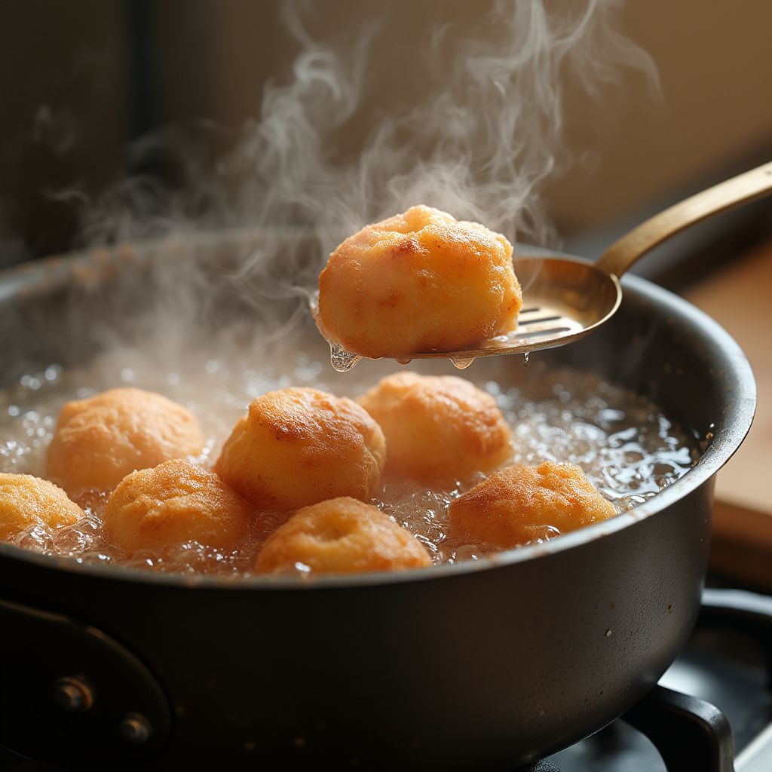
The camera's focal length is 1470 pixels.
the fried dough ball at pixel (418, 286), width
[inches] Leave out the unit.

2.0

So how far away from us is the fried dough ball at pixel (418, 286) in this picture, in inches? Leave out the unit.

15.1

